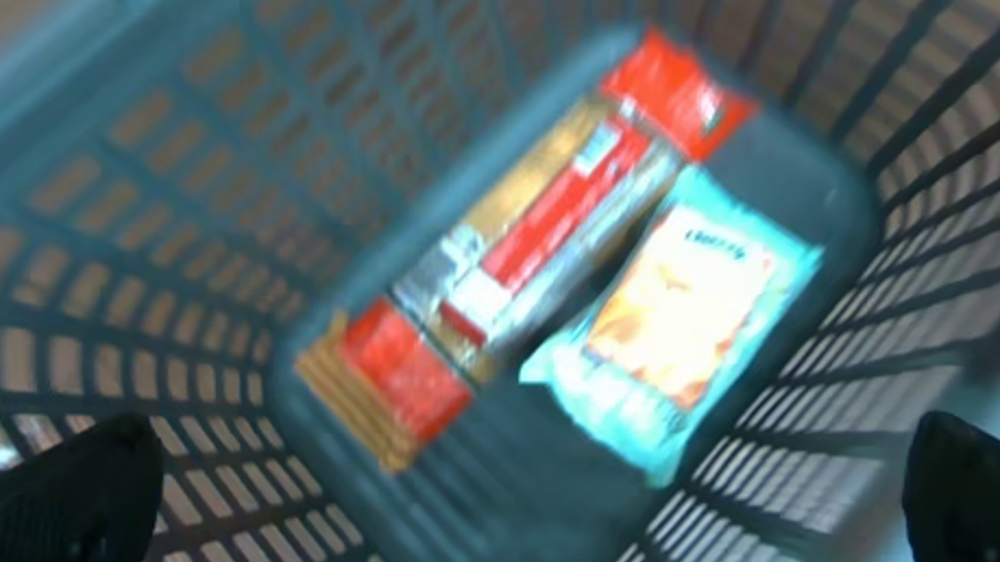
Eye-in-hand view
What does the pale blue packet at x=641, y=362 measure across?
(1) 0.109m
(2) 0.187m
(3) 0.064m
(3) 0.064m

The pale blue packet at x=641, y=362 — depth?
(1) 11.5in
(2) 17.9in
(1) 11.5in

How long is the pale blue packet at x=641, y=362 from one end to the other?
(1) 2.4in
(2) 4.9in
(2) 4.9in

